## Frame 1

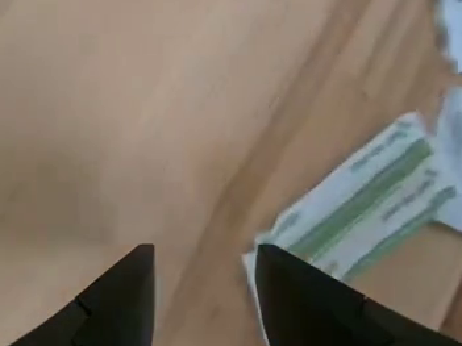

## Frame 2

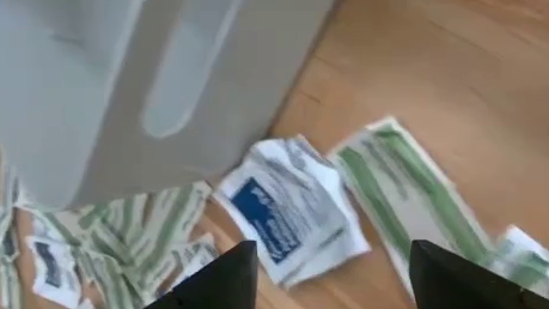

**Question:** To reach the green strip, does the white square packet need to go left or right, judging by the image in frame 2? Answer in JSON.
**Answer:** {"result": "right"}

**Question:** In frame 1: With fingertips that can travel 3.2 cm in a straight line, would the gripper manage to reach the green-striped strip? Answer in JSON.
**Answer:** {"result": false}

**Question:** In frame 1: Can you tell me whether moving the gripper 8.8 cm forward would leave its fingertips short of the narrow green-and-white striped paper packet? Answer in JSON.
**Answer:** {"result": false}

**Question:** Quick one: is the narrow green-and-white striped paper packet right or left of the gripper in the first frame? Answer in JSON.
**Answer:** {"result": "right"}

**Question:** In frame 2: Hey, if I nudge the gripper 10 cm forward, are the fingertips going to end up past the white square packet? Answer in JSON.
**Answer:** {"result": true}

